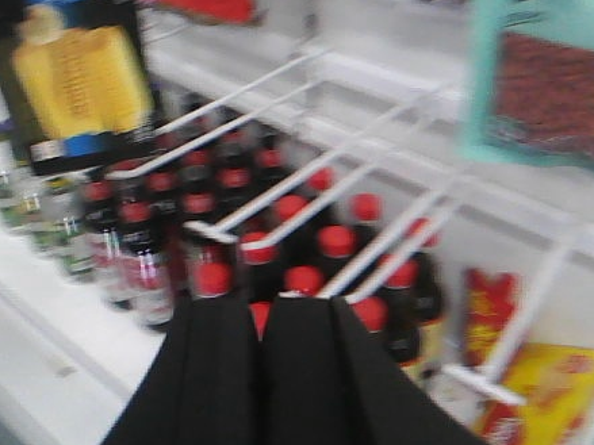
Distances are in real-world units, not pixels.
The Euclidean distance from pixel x=378, y=165 to pixel x=171, y=198 measures 25.9 centimetres.
In this image, the depth of pixel x=366, y=38 is roughly 71.3 centimetres.
The straight-line distance between pixel x=259, y=153 and pixel x=226, y=398 is 79.5 centimetres.
In the real scene, pixel x=370, y=161 and pixel x=366, y=38 are separated by 14.5 centimetres, point to point.
The range from the camera to pixel x=259, y=153 is 87.2 centimetres.
